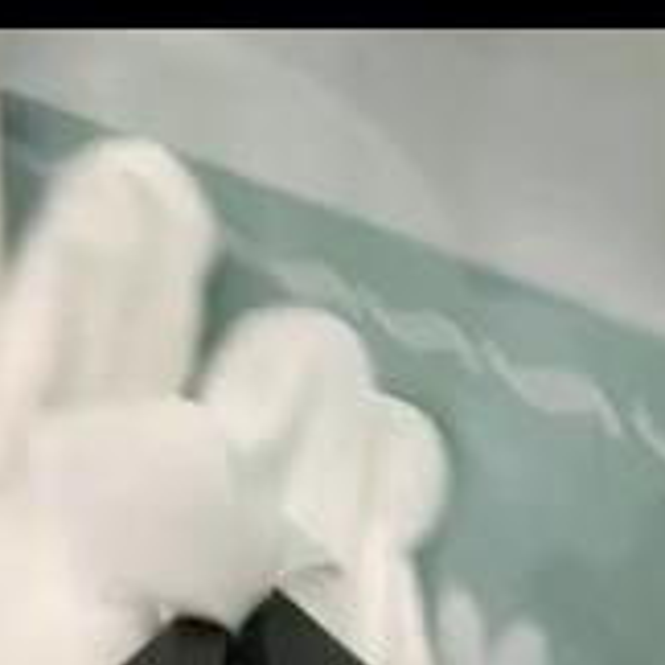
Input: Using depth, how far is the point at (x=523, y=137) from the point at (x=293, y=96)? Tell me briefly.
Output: Just about 7.3 cm.
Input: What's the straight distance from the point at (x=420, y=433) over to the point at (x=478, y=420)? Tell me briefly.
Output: Estimated: 1.6 cm.
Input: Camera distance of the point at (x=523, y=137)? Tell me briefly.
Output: 21.7 cm, roughly.
